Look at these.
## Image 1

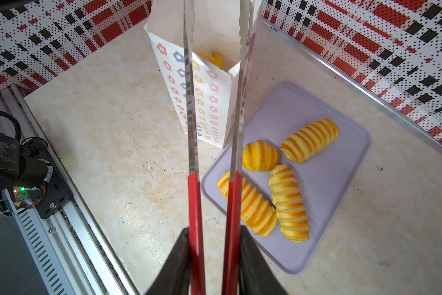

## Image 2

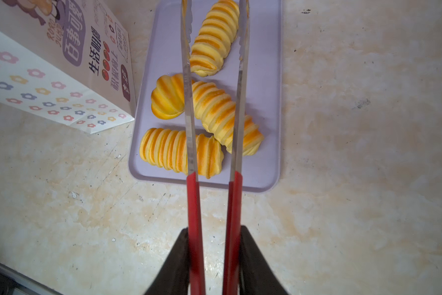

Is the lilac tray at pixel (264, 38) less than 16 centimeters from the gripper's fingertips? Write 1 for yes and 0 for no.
0

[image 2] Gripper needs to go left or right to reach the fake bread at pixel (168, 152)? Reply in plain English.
The answer is left.

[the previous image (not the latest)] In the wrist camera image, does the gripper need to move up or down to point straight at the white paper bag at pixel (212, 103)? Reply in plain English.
Up from the camera's view.

